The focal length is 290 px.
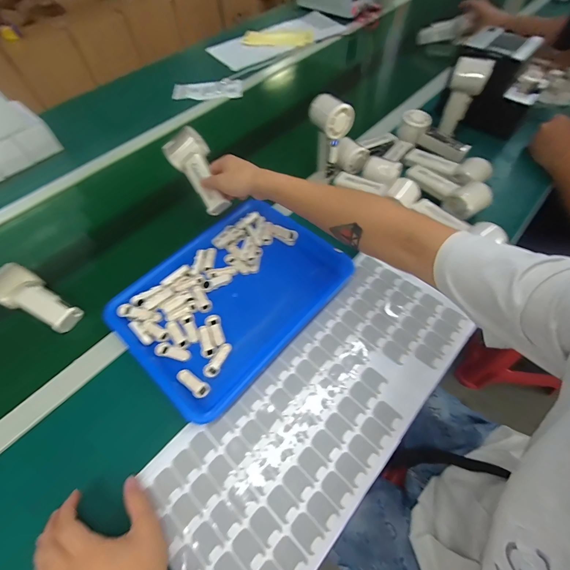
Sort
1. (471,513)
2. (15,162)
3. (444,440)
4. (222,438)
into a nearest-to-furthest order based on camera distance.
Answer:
1. (222,438)
2. (471,513)
3. (444,440)
4. (15,162)

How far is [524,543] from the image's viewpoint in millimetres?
247

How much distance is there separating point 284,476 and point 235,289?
27.4 centimetres

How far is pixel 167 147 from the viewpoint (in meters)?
0.509

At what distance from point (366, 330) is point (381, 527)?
298mm

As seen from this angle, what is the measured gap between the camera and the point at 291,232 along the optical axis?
522 millimetres

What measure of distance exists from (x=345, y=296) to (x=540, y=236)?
0.398 m

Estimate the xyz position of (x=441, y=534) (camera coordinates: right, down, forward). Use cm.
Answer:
(22.7, 36.2, 42.5)

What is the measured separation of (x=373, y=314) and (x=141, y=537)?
0.386 m

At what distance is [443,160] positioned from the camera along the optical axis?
0.602 meters

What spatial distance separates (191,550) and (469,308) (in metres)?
0.387

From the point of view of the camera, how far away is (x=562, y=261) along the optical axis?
24.1cm

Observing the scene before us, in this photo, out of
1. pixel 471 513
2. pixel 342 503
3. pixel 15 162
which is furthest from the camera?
pixel 15 162

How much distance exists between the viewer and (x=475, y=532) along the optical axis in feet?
1.278

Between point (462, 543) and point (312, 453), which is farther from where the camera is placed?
point (462, 543)

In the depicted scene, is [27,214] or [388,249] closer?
[388,249]

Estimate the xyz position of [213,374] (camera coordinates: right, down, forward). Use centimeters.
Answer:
(-10.1, 12.6, 41.4)

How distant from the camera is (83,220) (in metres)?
0.909

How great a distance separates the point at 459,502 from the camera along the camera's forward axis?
43.5 cm

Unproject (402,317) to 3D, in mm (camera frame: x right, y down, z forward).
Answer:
(181, 50, 449)

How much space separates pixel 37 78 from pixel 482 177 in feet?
8.112

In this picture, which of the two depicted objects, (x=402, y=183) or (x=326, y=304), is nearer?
(x=326, y=304)

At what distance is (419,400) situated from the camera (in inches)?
14.95
